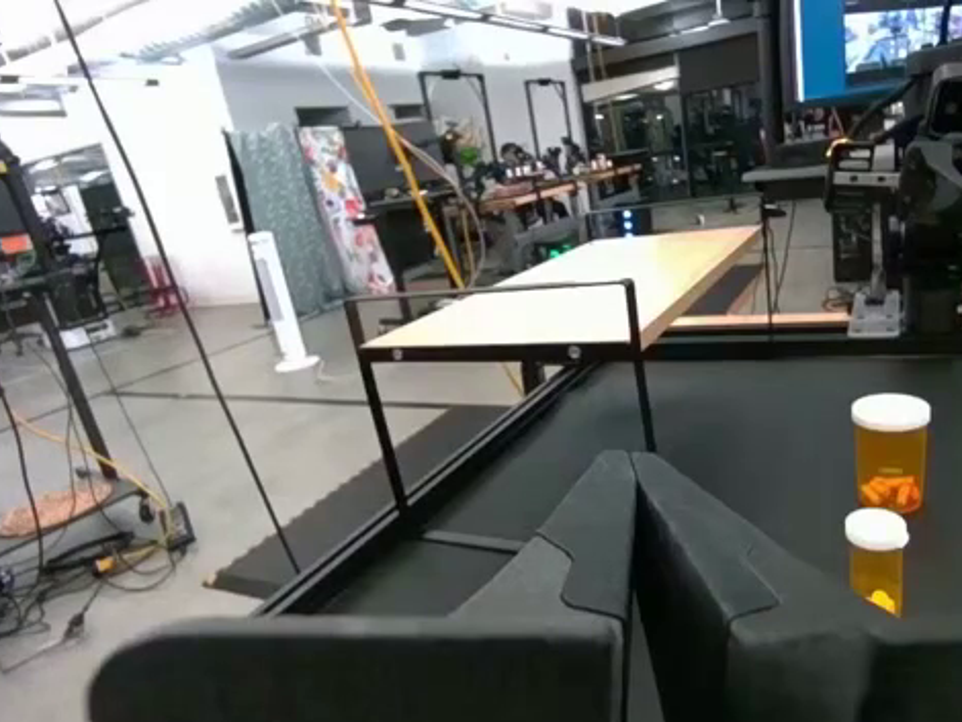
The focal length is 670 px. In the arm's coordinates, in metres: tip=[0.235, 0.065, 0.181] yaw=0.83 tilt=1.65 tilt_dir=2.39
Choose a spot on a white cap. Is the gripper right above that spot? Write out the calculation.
White cap: pixel (883, 412)
Spot straight below the gripper: below the picture
Error right in the picture ≈ 0.174 m
Error up in the picture ≈ 0.294 m
Picture right, in the arm's axes = (cos(yaw), sin(yaw)) = (cos(0.83), sin(0.83)) = (0.675, 0.738)
Picture up, in the arm's axes = (-sin(yaw), cos(yaw)) = (-0.738, 0.675)
Move = error right × picture right + error up × picture up = 0.174 × (0.675, 0.738) + 0.294 × (-0.738, 0.675) = (-0.100, 0.327) m
New position = tip + move = (0.235, 0.065) + (-0.100, 0.327) = (0.135, 0.392) m
Distance to move = √((-0.100)² + 0.327²) = 0.342 m
Lined up (within 0.02 m)? 0.342 ≥ 0.02, so no
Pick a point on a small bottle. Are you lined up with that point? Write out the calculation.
Small bottle: pixel (875, 524)
Spot straight below the gripper: below the picture
Error right in the picture ≈ 0.121 m
Error up in the picture ≈ 0.184 m
Picture right, in the arm's axes = (cos(yaw), sin(yaw)) = (cos(0.83), sin(0.83)) = (0.675, 0.738)
Picture up, in the arm's axes = (-sin(yaw), cos(yaw)) = (-0.738, 0.675)
Move = error right × picture right + error up × picture up = 0.121 × (0.675, 0.738) + 0.184 × (-0.738, 0.675) = (-0.054, 0.213) m
New position = tip + move = (0.235, 0.065) + (-0.054, 0.213) = (0.181, 0.278) m
Distance to move = √((-0.054)² + 0.213²) = 0.220 m
Lined up (within 0.02 m)? 0.220 ≥ 0.02, so no
